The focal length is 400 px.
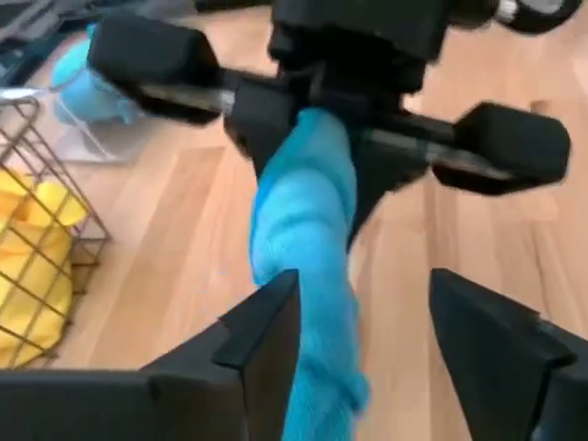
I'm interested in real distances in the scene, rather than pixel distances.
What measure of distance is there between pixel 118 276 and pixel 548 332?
1.101 feet

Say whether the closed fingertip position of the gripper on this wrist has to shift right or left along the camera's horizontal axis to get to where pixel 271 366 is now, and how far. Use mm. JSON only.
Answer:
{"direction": "left", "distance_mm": 24}

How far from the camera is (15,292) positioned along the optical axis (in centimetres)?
29.0

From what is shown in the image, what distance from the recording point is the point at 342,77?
6.21 inches

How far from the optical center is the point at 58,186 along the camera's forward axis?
32.5 cm

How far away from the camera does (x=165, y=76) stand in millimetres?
155

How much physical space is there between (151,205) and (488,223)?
0.965 feet

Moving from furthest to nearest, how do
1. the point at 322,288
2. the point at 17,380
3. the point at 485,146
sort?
1. the point at 485,146
2. the point at 322,288
3. the point at 17,380

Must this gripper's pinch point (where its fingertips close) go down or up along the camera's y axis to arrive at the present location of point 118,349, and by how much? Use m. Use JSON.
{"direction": "down", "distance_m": 0.074}

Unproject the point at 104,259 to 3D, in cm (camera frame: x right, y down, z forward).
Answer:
(-16.2, 3.4, 35.6)

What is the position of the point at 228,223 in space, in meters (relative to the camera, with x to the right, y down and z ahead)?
(-0.055, 0.003, 0.346)

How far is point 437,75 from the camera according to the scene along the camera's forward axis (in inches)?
15.70

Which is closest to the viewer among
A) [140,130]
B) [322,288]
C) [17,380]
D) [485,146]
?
[17,380]

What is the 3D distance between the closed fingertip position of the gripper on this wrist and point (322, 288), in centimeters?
1.3

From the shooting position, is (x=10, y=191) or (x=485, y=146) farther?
(x=10, y=191)

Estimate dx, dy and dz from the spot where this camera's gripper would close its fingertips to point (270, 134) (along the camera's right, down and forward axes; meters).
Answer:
(-0.029, -0.055, 0.054)

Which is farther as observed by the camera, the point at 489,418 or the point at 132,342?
the point at 132,342

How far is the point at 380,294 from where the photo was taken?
0.904ft

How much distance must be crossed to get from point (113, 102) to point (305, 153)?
36.3 centimetres

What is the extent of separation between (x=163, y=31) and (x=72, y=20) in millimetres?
620

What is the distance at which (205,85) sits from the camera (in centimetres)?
16.8

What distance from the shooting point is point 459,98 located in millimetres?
370

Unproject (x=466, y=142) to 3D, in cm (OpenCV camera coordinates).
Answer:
(7.1, -3.2, 15.9)

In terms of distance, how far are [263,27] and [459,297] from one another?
53.3 cm

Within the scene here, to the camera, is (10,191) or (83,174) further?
(83,174)

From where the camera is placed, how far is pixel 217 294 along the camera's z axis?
0.308 metres

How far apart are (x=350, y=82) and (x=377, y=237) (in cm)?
16.5
